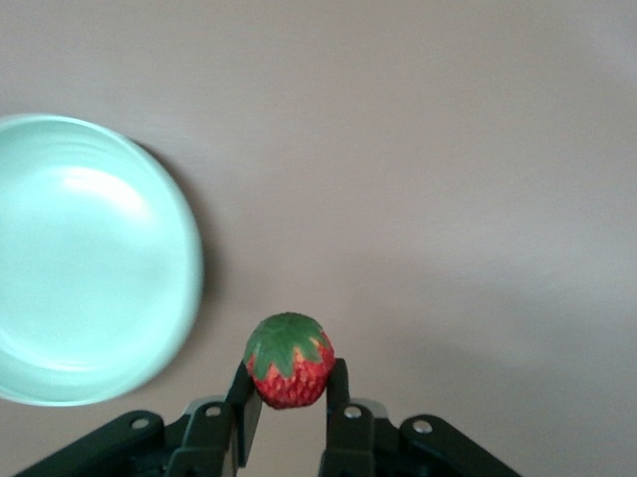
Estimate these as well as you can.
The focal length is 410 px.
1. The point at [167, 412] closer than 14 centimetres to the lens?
No.
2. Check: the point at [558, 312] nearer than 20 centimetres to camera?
No.
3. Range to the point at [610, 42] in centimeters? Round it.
28
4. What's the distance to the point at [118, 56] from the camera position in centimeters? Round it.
29
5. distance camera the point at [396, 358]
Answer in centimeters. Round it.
30
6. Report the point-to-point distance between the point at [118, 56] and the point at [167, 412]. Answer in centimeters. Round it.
26
